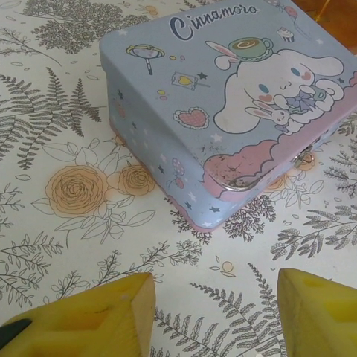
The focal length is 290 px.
Prompt: Say the depth of the pale blue Cinnamoroll tin at (222, 96). Give it in centimeters. Use a full sentence.
Response: In camera coordinates, the pale blue Cinnamoroll tin at (222, 96) has a depth of 17.2 cm.

Prompt: Is the pointing axis of your fingers within 2.2 cm of the pale blue Cinnamoroll tin at (222, 96)? Yes or no?
Response: no

